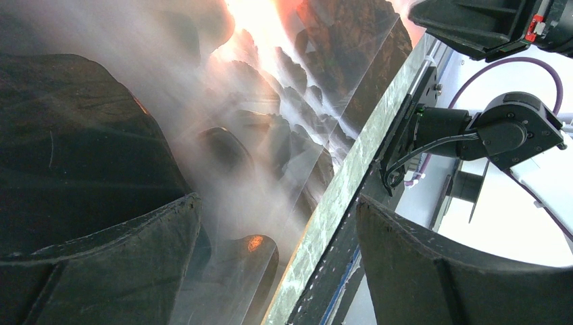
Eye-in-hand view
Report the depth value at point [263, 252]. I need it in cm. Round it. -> Approx. 21 centimeters
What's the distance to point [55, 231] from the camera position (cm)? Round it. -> Approx. 11 centimeters
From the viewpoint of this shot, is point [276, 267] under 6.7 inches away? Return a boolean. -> False
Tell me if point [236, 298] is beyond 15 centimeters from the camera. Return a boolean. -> True
